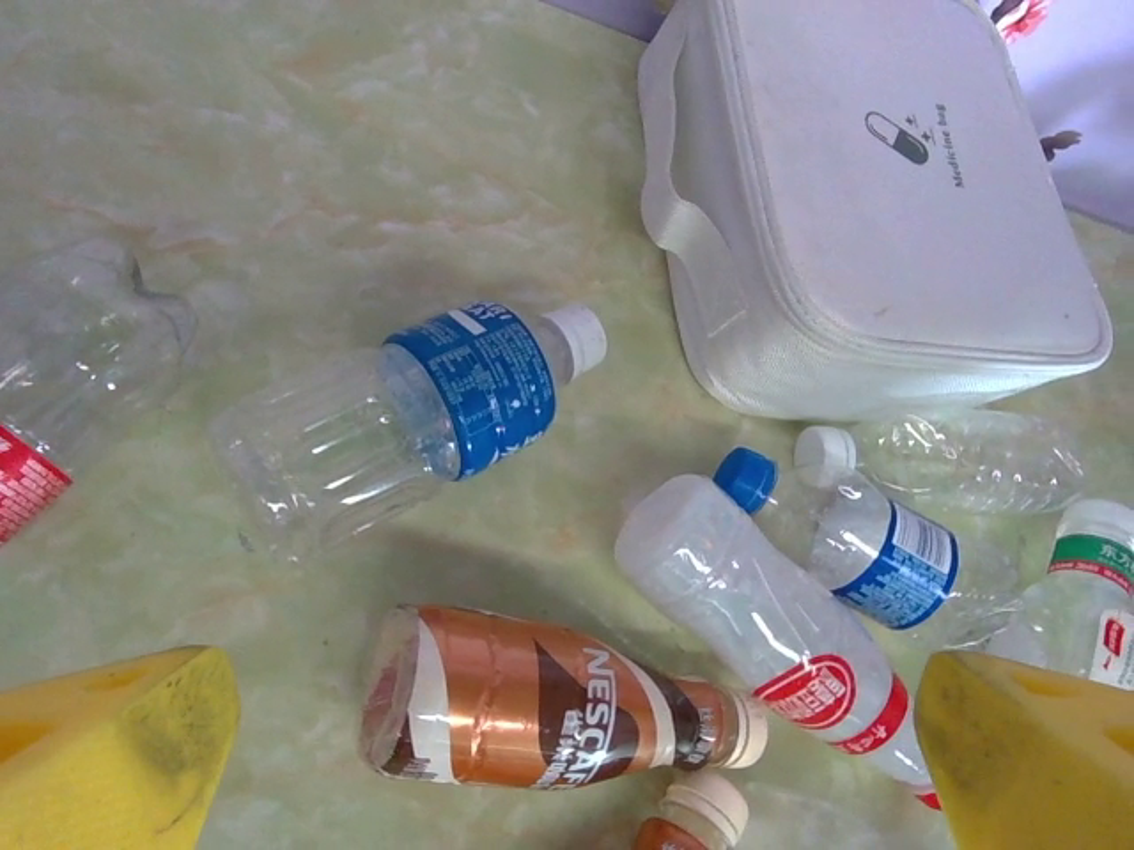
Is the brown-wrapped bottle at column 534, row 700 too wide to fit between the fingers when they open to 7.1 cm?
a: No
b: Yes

a

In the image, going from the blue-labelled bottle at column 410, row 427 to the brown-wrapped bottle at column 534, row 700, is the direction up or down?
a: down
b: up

a

